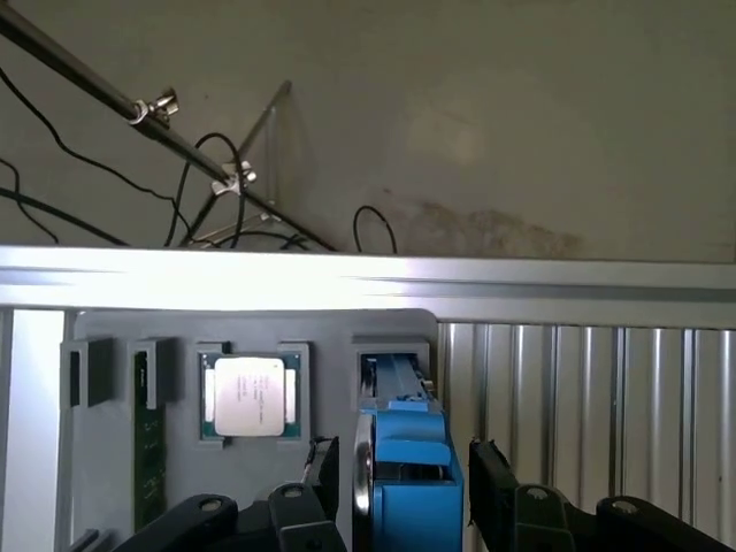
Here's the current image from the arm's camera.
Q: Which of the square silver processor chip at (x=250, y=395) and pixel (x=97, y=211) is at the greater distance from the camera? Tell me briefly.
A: Pixel (x=97, y=211) is further away.
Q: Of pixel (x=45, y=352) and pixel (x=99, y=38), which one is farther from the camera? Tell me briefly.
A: The more distant is pixel (x=99, y=38).
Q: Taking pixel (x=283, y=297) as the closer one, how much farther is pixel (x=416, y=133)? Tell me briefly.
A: The gap is 85.2 cm.
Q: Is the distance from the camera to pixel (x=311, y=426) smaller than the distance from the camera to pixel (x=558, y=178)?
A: yes
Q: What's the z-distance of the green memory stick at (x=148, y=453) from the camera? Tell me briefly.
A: I'd say 23.7 cm.
